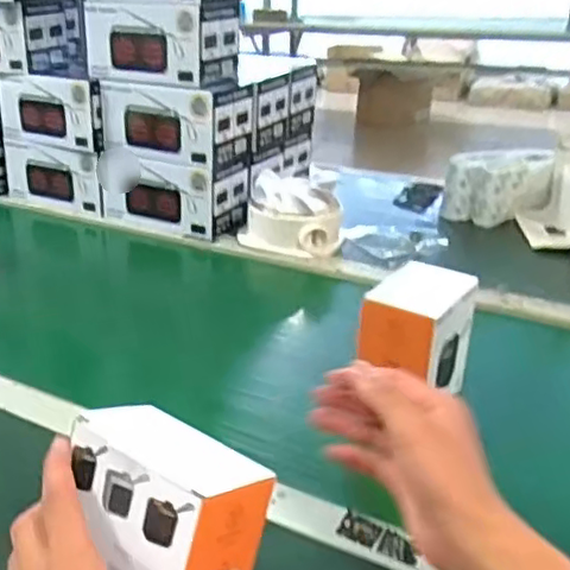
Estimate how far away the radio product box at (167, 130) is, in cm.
101.0
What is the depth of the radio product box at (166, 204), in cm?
104.7
